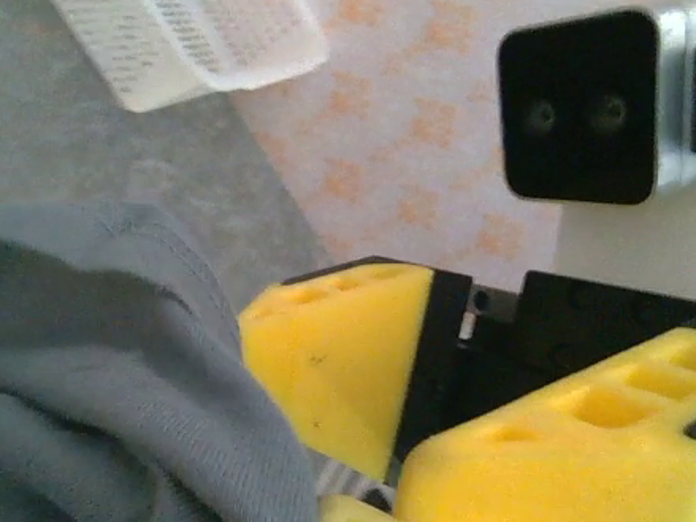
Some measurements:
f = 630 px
(1) What depth does the camera see the point at <627, 40> at?
A: 13.8 cm B: 27.6 cm
Solution: A: 13.8 cm
(2) how much farther is the point at <516, 324> compared to the point at <685, 346>
A: 9.2 cm B: 3.3 cm C: 5.5 cm
Solution: C: 5.5 cm
(3) At what distance from the camera does the point at <684, 332> appear?
A: 11.3 cm B: 22.9 cm C: 46.7 cm
Solution: A: 11.3 cm
